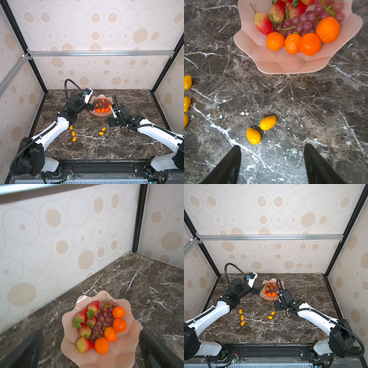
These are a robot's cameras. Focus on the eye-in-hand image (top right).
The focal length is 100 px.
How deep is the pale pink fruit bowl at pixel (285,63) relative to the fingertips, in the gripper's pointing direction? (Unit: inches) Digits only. 6.7
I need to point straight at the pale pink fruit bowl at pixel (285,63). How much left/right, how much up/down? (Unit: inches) right: 1.2, up: 1.3
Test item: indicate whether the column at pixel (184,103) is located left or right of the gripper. left
